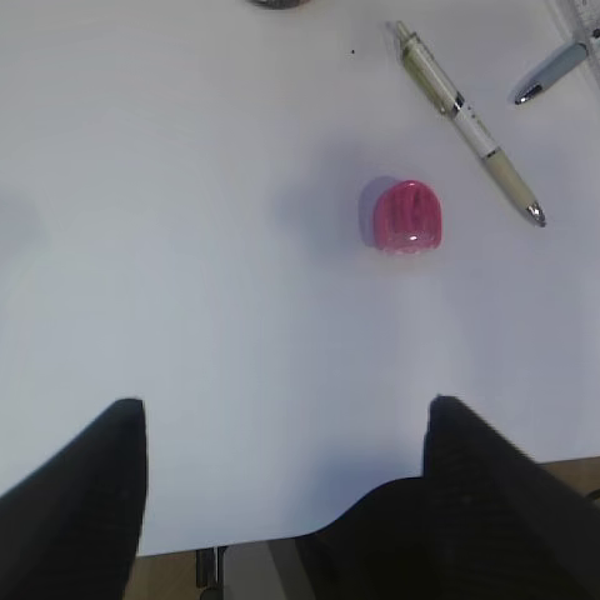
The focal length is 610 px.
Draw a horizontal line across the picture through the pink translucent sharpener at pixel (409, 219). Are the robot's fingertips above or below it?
below
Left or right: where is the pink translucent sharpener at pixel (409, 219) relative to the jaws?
right
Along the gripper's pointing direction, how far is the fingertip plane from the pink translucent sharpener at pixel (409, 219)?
237mm
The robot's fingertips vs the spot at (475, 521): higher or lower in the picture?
higher
